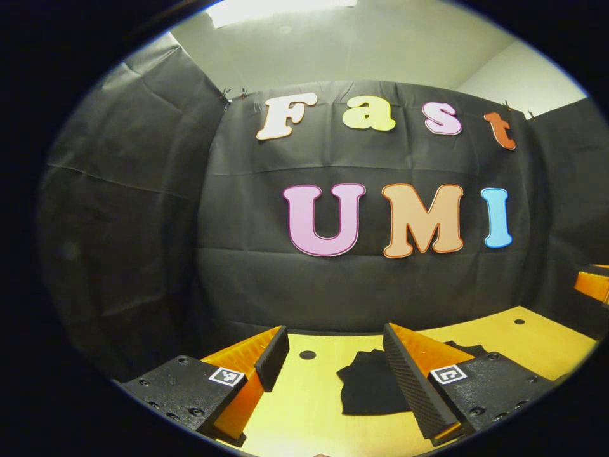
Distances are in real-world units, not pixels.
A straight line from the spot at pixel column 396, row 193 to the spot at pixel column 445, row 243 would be two hundred seventy-nine millimetres long.
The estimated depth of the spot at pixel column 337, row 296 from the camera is six hundred eighty-one millimetres.
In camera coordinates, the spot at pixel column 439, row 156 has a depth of six hundred twenty-two millimetres.
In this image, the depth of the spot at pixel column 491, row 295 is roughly five hundred twenty-two millimetres.
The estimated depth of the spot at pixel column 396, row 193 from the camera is six hundred forty-nine millimetres.
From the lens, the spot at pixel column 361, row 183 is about six hundred ninety-eight millimetres away.
